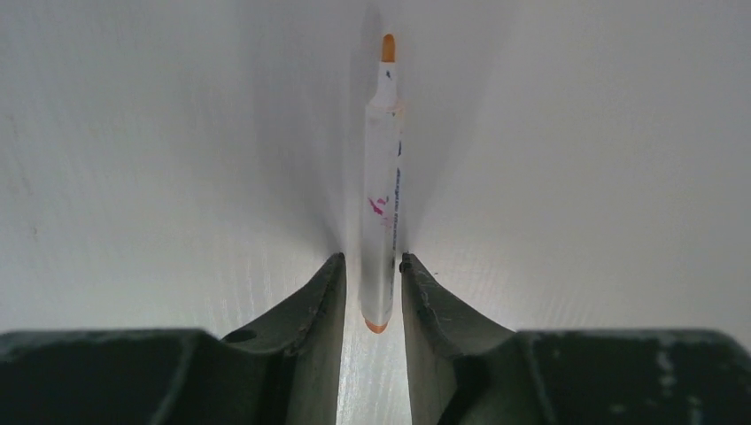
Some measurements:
The forward distance from the fingertips along the tool axis to the white pen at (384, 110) is 2.0 cm.
To line the gripper up with the white pen, it needs to move 0.4 cm right.
